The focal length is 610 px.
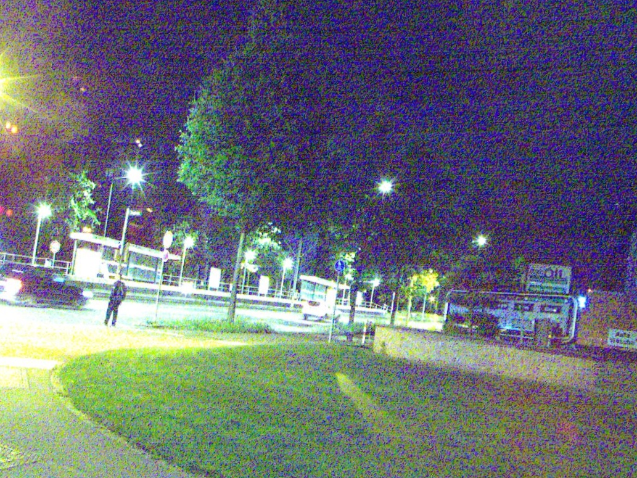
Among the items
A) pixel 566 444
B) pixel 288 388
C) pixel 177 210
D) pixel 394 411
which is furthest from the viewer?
pixel 177 210

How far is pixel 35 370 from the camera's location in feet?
26.5

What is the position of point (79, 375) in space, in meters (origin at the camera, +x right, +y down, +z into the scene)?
(-3.21, 1.76, 7.73)

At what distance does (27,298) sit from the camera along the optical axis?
22133mm

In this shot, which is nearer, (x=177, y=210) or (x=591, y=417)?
(x=591, y=417)

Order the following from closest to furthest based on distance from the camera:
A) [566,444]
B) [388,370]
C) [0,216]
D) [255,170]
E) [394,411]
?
[566,444] < [394,411] < [388,370] < [255,170] < [0,216]

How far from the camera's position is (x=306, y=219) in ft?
86.4

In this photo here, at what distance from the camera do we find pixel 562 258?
2469 inches

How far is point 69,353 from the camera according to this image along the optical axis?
1030 cm

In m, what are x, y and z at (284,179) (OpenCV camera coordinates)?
(-1.35, -2.16, 23.29)

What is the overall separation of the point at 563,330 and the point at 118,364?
982 inches

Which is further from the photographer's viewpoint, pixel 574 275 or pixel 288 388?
pixel 574 275

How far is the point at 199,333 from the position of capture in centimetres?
1966

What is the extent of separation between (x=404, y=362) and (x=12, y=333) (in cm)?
914

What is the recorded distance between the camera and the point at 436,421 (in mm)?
5948

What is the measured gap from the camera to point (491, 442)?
557 cm

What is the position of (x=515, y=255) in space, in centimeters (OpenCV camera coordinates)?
(2200, 194, 7410)

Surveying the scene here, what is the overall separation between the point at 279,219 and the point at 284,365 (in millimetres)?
17988

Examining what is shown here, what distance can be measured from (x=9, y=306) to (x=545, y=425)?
20.9 meters

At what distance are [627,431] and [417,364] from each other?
2.30 meters

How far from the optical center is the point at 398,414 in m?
6.04

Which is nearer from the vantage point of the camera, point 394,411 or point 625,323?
point 394,411

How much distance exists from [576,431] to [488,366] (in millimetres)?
2048
